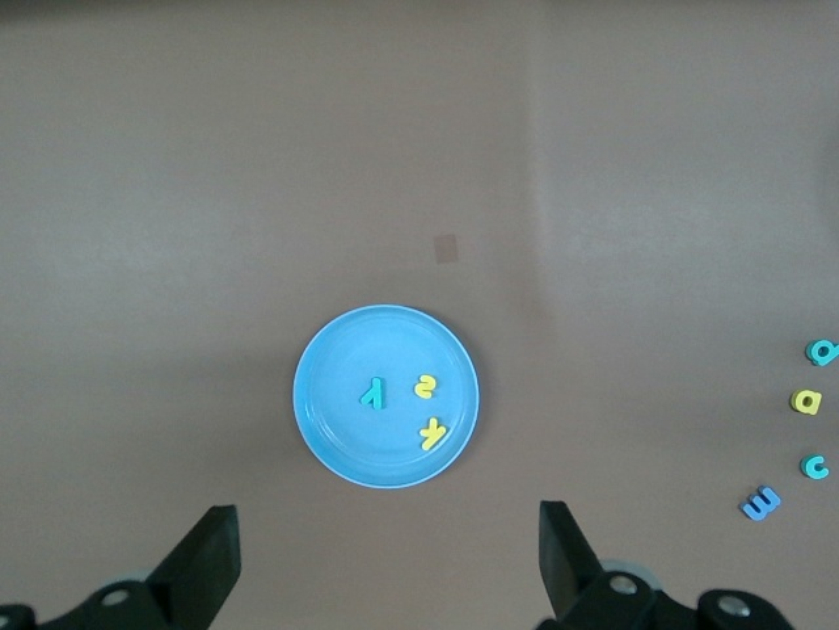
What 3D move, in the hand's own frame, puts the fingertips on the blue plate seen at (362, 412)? left: 58 mm, down: 73 mm, forward: 391 mm
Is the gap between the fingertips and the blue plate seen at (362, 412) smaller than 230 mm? no
